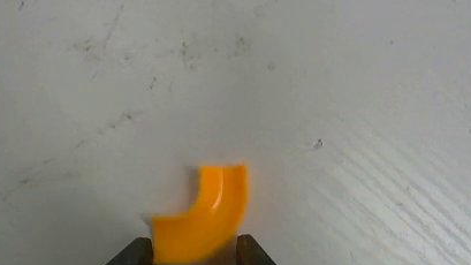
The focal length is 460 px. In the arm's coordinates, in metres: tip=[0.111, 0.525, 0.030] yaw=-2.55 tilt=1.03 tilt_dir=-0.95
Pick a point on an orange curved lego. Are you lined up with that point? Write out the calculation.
Orange curved lego: at (188, 236)
Spot straight below the gripper: (193, 246)
Offset right in the picture ≈ -0.001 m
Offset up in the picture ≈ 0.003 m
Picture right, in the arm's axes = (cos(yaw), sin(yaw)) = (cos(-2.55), sin(-2.55)) = (-0.830, -0.558)
Picture up, in the arm's axes = (-sin(yaw), cos(yaw)) = (0.558, -0.830)
Move = offset right · picture right + offset up · picture up = -0.001 · (-0.830, -0.558) + 0.003 · (0.558, -0.830) = (0.003, -0.002) m
New position = tip + move = (0.111, 0.525) + (0.003, -0.002) = (0.114, 0.523) m
Length of the move = √(0.003² + (-0.002)²) = 0.004 m
Lined up (within 0.02 m)? 0.004 < 0.02, so yes
